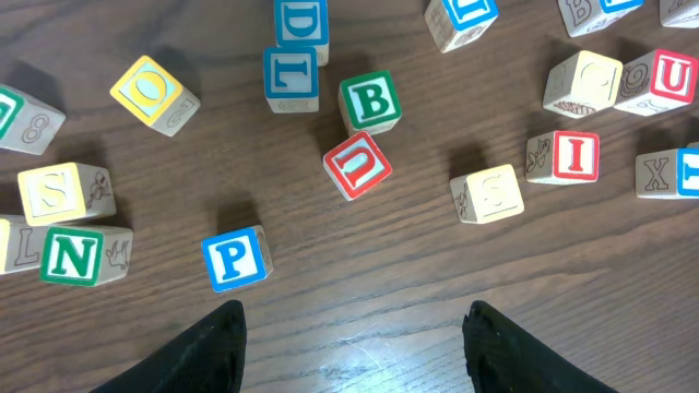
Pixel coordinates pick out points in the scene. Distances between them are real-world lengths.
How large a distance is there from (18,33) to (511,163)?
0.329m

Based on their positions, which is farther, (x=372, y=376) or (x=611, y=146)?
(x=611, y=146)

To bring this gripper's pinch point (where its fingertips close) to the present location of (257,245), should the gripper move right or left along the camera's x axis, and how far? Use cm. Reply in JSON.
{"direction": "left", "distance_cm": 5.2}

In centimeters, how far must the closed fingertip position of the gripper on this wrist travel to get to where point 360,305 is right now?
14.1

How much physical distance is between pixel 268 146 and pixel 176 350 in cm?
17.5

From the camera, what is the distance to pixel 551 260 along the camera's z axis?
243 millimetres

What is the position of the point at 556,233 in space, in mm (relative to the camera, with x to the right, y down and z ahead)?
(141, 25, 244)

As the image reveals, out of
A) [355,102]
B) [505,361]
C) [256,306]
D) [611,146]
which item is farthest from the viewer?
[611,146]

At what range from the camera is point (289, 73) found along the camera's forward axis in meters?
0.202

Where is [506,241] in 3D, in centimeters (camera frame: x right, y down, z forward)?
(10.5, 3.1, 24.1)

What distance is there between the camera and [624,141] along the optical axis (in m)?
0.251

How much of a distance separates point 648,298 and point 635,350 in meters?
0.038

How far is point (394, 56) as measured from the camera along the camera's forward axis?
240 millimetres

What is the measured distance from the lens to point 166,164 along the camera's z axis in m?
0.224

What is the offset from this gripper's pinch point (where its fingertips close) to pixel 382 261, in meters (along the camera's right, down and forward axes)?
(0.021, 0.009, 0.138)

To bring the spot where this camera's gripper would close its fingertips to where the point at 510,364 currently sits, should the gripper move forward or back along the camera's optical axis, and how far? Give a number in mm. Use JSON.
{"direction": "back", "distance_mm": 30}

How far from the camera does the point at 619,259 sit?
24.7 cm

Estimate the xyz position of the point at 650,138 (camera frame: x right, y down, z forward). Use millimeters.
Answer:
(215, -42, 253)

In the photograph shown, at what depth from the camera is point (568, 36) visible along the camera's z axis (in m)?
0.251

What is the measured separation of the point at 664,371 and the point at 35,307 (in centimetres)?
41.7

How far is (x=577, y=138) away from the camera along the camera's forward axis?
0.707 feet

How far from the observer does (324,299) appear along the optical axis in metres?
0.229

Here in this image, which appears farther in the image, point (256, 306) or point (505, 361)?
point (256, 306)

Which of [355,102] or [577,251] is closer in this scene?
[355,102]

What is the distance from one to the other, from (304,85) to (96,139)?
137mm

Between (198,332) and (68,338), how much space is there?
8.15 inches

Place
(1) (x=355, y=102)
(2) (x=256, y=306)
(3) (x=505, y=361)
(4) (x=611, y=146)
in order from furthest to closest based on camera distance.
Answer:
(4) (x=611, y=146), (2) (x=256, y=306), (1) (x=355, y=102), (3) (x=505, y=361)
